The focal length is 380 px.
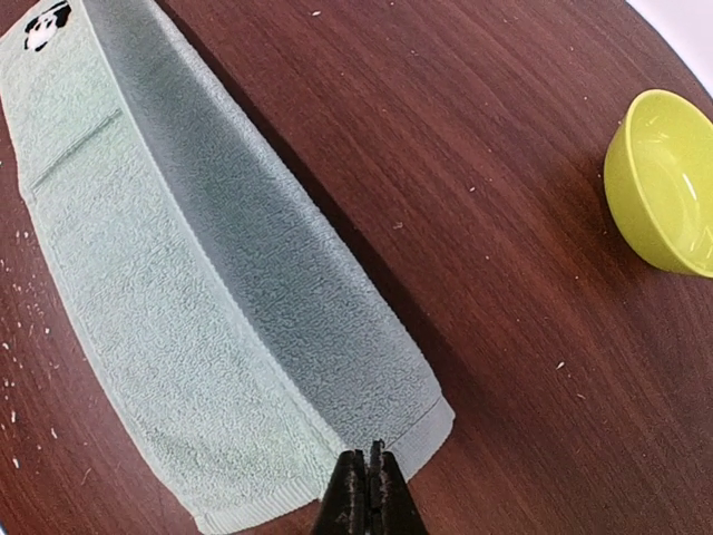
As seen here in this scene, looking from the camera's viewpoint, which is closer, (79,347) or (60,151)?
(79,347)

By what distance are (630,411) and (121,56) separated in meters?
0.408

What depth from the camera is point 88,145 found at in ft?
0.632

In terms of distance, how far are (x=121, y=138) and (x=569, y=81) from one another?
0.980 ft

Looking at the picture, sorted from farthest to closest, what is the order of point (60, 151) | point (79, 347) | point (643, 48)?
point (643, 48) → point (60, 151) → point (79, 347)

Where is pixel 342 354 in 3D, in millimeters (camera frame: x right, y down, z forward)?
(-9, 42, 174)

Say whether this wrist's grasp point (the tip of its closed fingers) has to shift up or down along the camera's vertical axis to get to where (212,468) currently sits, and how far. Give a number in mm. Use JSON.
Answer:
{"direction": "down", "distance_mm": 47}

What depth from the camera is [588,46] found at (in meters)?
0.224

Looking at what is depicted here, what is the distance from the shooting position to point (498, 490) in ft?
0.543

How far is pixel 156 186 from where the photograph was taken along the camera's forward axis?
0.188 meters

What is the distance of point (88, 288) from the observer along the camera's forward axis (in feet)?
0.577

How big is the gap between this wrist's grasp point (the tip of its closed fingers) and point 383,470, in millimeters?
16

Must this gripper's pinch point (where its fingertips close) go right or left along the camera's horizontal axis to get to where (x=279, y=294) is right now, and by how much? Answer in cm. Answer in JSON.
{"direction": "left", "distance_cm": 4.1}

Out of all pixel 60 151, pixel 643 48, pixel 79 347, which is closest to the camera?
pixel 79 347

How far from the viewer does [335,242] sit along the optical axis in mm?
185

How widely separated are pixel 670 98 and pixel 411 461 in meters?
0.254

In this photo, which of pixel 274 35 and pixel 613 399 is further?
pixel 274 35

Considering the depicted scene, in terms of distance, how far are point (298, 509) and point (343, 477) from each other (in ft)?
0.380

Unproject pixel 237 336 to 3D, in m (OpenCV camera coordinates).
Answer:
(-0.060, 0.034, 0.174)

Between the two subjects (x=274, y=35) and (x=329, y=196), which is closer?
(x=329, y=196)

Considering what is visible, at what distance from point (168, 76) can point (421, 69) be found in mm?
161

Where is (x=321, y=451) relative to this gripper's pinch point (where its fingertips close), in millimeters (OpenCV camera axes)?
(-21, 34, 72)

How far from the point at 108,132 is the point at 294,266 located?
15.7cm

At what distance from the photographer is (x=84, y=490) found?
154 mm

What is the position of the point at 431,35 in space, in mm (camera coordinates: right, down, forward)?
(46, -152, 215)

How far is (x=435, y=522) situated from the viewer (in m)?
0.162

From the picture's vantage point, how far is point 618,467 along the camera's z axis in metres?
0.168
